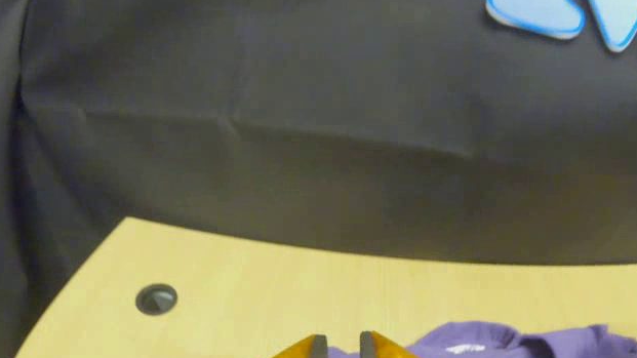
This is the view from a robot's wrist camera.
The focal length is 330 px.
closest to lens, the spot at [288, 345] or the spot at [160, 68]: the spot at [288, 345]
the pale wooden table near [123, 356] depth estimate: 0.253 m
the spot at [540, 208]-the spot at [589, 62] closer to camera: the spot at [589, 62]
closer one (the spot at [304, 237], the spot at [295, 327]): the spot at [295, 327]
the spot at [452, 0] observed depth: 0.286 m
